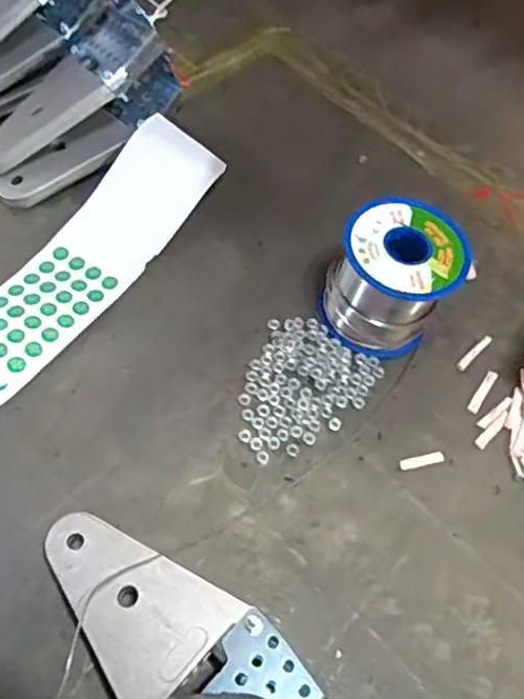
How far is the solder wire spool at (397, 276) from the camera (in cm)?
36.8
